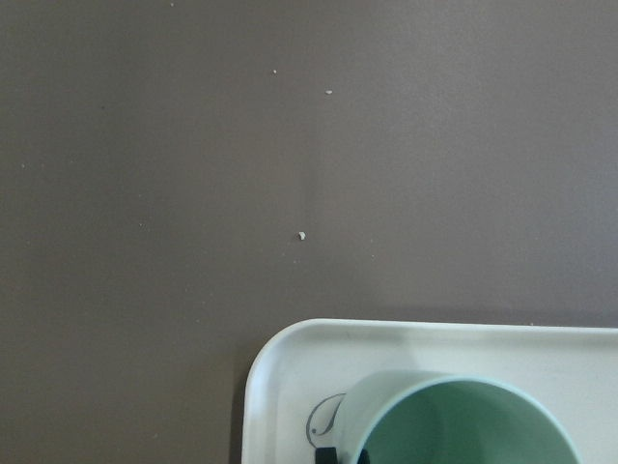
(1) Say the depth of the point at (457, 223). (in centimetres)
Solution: About 24.1 centimetres
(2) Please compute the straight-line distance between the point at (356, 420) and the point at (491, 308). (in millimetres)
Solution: About 94 millimetres
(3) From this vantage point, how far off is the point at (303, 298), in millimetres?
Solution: About 227 millimetres
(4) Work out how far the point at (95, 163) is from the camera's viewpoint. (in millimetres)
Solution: About 228 millimetres
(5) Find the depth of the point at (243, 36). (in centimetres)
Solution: About 24.7 centimetres
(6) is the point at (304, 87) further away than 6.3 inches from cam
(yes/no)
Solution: Yes
